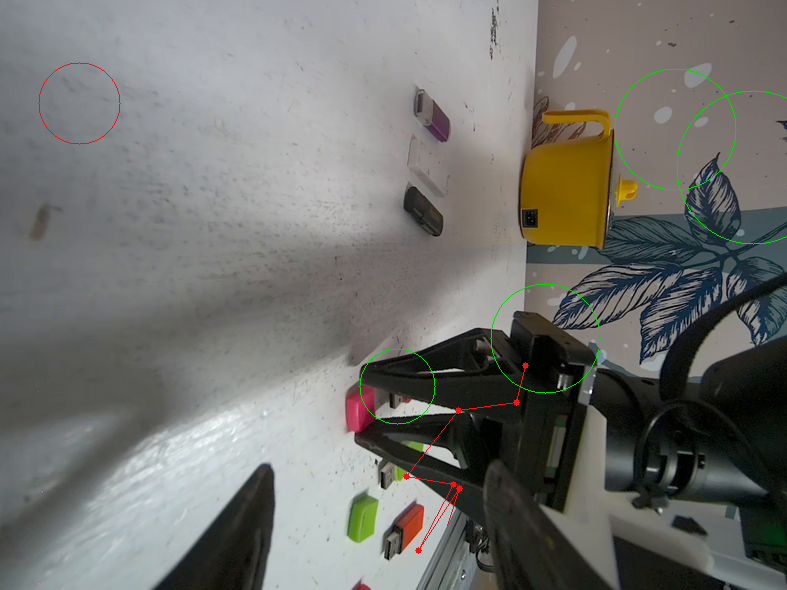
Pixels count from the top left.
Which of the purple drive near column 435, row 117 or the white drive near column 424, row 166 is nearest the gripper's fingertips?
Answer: The white drive
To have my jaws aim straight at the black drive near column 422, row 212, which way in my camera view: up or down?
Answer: Up
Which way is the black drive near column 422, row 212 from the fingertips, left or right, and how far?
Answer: 3.1 centimetres right
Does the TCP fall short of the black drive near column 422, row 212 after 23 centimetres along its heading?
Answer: No
